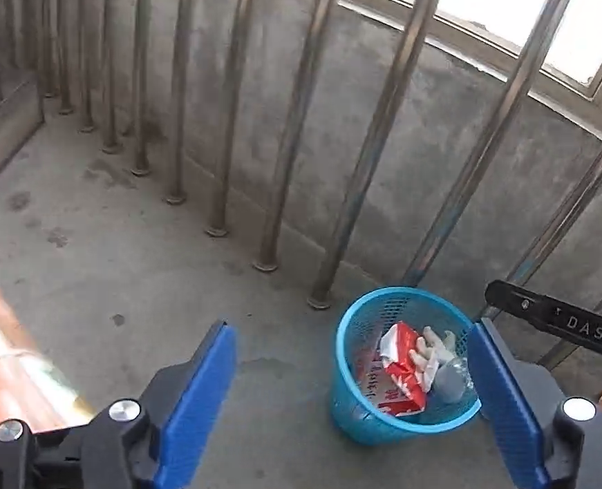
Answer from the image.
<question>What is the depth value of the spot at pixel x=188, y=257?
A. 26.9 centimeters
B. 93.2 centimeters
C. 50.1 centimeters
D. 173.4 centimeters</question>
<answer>B</answer>
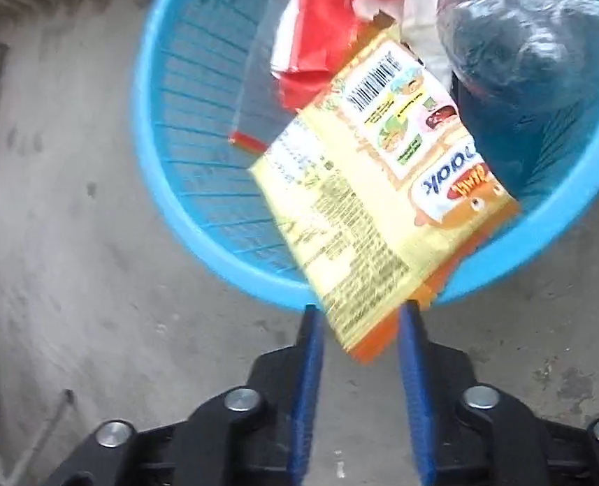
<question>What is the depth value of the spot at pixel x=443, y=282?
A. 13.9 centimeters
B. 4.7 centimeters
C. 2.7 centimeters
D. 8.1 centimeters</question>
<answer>A</answer>
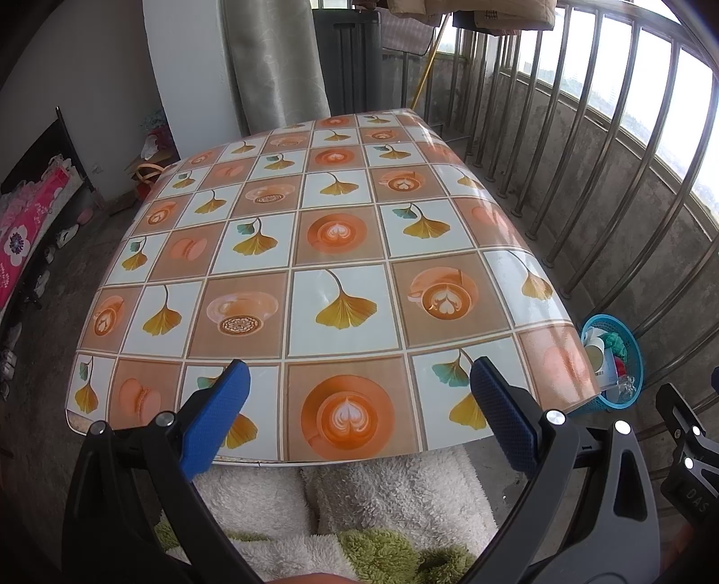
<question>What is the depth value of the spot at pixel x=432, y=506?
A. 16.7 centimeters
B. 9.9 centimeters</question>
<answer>A</answer>
